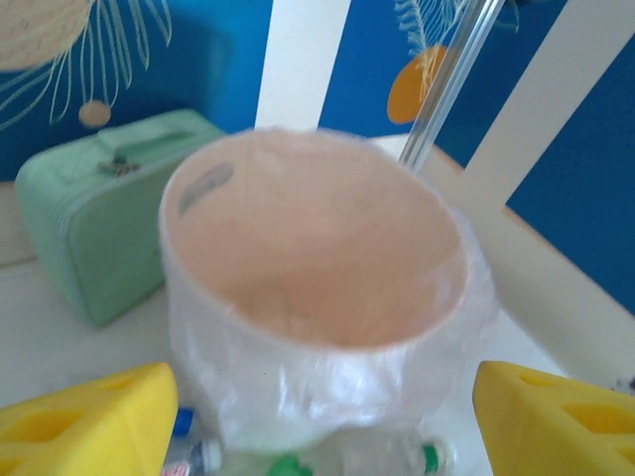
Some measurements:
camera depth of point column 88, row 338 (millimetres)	505
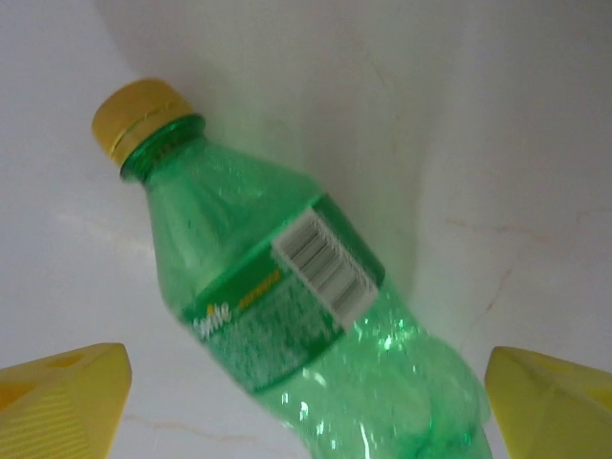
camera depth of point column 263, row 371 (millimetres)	100
